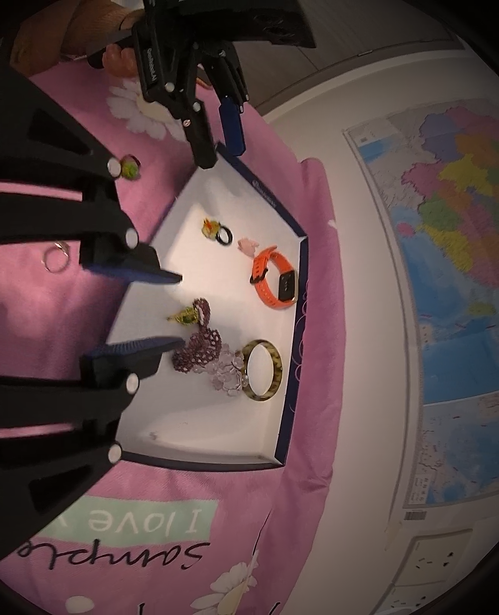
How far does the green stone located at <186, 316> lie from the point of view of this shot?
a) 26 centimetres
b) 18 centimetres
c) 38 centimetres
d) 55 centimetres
b
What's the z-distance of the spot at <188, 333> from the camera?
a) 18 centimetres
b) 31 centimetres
a
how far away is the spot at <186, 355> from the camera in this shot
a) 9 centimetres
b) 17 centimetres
b
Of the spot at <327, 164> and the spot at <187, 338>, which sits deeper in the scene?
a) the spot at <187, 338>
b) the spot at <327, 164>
b
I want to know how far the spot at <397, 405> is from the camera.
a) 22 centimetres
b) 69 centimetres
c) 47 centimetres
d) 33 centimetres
a
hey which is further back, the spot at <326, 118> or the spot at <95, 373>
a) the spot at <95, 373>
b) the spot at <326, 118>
b
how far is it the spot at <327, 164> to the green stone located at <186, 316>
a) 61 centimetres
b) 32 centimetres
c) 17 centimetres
a
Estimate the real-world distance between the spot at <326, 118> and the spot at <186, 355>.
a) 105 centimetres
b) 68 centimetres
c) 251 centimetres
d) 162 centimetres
a
